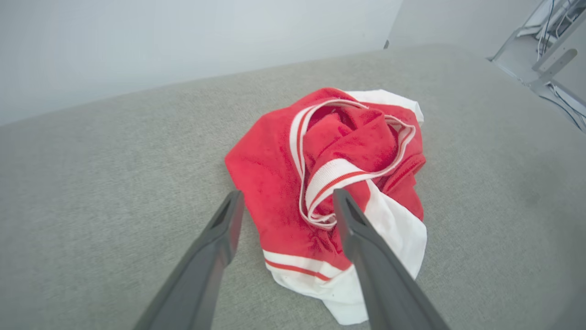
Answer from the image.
At what distance from the camera does the point at [407, 225] appear?
Seen from the camera, the point at [407, 225] lies at a depth of 7.4 in.
How far back from the lens is the point at [334, 269]?
Measured from the camera, the point at [334, 269] is 6.9 in away.
Work out how far the point at [407, 225] is from the point at [73, 169].
The point at [407, 225] and the point at [73, 169] are 13.4 in apart.
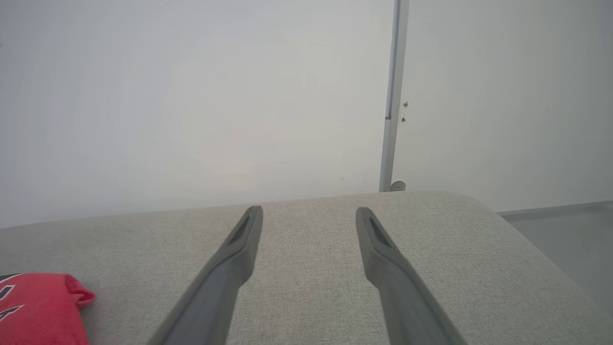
At what distance from the camera does the point at [198, 155] appear?
Seen from the camera, the point at [198, 155] lies at a depth of 21.7 in.
How far back from the lens is the point at [67, 25]?
Measured from the camera, the point at [67, 25] is 16.4 in away.
Work out how far the point at [72, 56] is from the point at [334, 183].
The point at [72, 56] and the point at [334, 183] are 23.9 in apart.
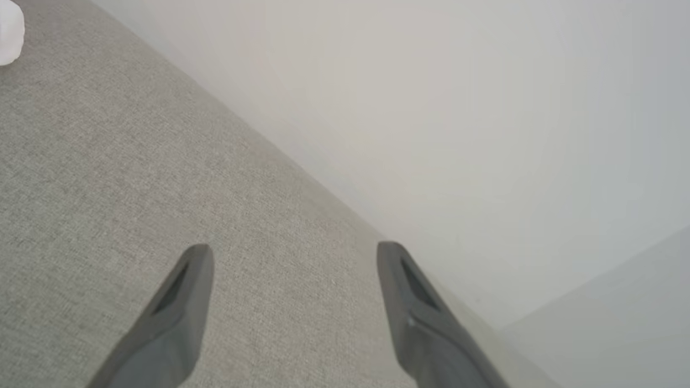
At what distance from the camera does the point at [568, 321] appear?
Seen from the camera, the point at [568, 321] lies at a depth of 33.2 in.
How far back from the lens is the point at [413, 217]?
Measured from the camera, the point at [413, 217] is 27.1 in away.
Work out how far the point at [48, 319] is from the point at [568, 321].
The point at [48, 319] and the point at [568, 321] are 35.5 in apart.
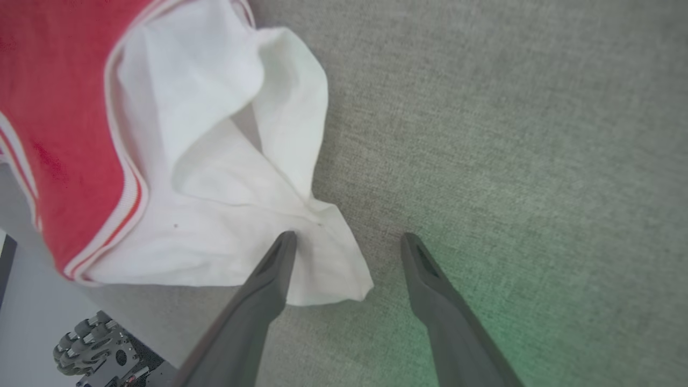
At what distance from the camera does the point at [321, 264] appear?
Seen from the camera, the point at [321, 264] lies at a depth of 4.0 in.
How far back from the lens is the point at [447, 176]?
Measured from the camera, the point at [447, 176] is 3.9 in away.
Work out how far the point at [237, 187] is from the point at [321, 264].
The point at [237, 187] and the point at [321, 264] are 1.8 in apart.
